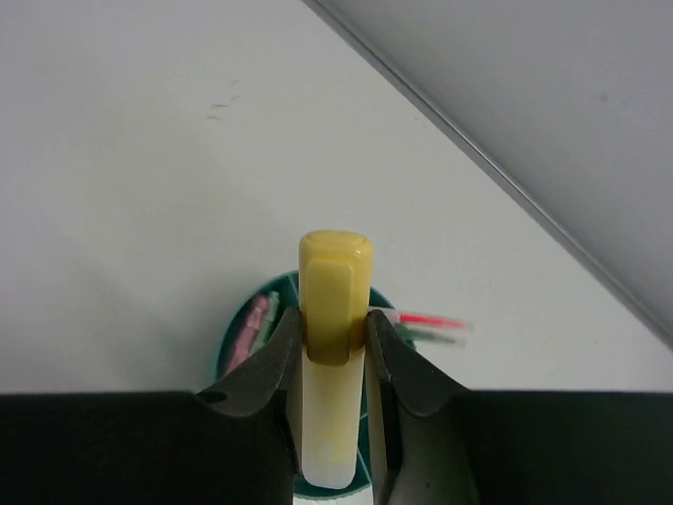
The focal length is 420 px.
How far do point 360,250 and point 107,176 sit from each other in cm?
31.4

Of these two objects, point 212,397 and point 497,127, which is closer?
point 212,397

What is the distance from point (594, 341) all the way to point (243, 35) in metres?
0.584

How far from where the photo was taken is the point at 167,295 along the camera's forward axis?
34.0cm

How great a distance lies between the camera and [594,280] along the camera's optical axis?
0.589 meters

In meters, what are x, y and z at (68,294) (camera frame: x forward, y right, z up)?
(0.310, -0.208, -0.028)

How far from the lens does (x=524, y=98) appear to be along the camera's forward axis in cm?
55.2

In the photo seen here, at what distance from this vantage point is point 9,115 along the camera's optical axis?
337mm

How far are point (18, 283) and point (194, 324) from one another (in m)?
0.127

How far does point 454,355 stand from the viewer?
1.443ft

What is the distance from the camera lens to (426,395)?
0.073 meters

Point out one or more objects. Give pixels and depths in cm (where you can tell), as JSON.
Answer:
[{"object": "mint marker", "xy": [271, 309], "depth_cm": 29.1}, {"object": "green pen", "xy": [433, 337]}, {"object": "round teal container", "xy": [226, 352], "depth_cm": 28.2}, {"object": "pink marker", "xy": [250, 329], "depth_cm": 28.4}, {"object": "yellow marker", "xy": [334, 278], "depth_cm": 13.1}]

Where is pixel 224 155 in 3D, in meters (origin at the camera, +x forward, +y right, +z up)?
(0.409, -0.119, 0.102)

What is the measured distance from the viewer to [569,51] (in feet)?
1.608

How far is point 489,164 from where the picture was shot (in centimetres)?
60.2

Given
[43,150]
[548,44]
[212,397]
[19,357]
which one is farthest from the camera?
[548,44]

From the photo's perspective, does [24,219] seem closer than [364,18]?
Yes

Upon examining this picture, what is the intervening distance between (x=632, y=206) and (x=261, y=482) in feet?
2.182
